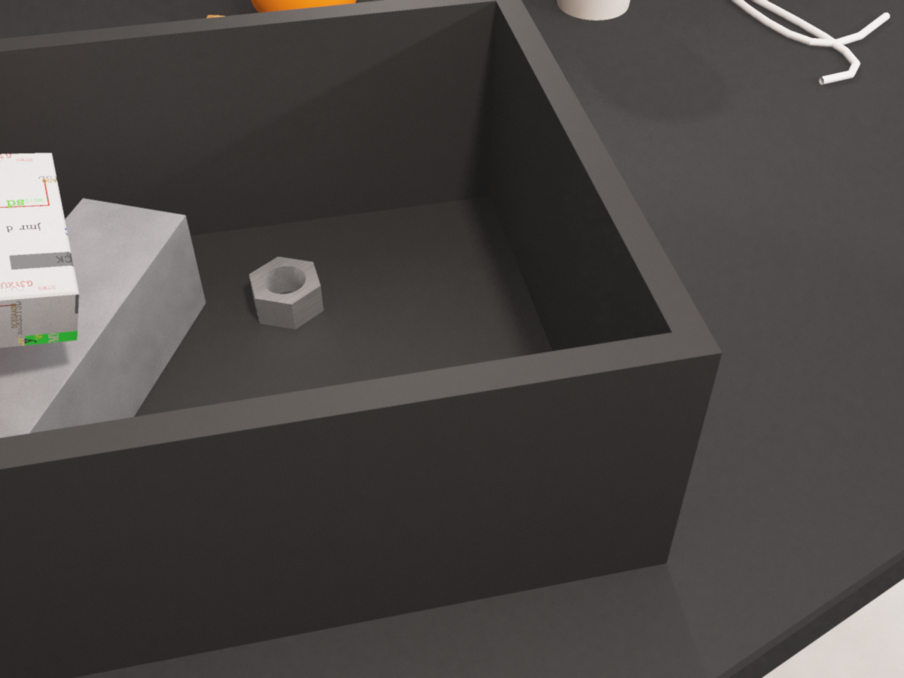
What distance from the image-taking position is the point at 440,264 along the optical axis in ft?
1.753

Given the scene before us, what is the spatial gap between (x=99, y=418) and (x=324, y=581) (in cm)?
13.2

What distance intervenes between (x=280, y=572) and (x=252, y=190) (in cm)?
24.8

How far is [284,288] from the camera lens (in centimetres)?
51.7

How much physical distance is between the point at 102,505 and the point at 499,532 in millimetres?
137

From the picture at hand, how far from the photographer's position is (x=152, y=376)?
47.0 cm

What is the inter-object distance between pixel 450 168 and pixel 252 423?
287 mm

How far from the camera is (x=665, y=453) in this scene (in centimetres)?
35.6

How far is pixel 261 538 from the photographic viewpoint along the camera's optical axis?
13.37 inches

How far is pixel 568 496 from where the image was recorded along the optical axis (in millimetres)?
361

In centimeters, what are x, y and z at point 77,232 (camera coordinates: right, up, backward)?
(-17.0, 4.9, -46.4)

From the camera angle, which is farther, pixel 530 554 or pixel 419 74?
pixel 419 74

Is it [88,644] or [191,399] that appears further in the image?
[191,399]

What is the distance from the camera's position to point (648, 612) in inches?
15.45

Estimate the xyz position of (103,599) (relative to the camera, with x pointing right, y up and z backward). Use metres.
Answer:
(-0.118, -0.088, -0.344)

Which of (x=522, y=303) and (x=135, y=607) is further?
(x=522, y=303)

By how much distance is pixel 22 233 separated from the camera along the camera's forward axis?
1.199 feet
